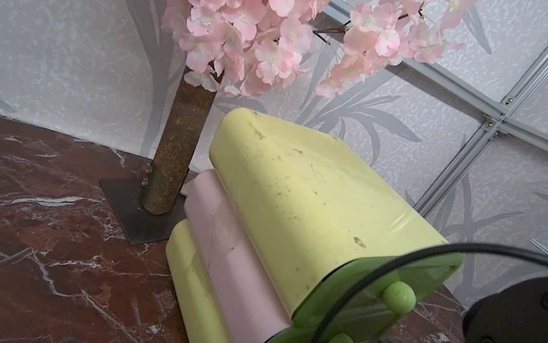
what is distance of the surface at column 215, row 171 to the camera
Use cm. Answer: 33.0 cm
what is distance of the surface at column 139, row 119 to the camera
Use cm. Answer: 58.5 cm
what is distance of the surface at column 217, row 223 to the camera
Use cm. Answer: 29.3 cm
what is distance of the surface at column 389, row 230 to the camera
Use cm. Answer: 25.6 cm
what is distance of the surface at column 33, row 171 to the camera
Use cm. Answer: 39.9 cm
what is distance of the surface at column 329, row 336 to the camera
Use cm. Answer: 27.6 cm
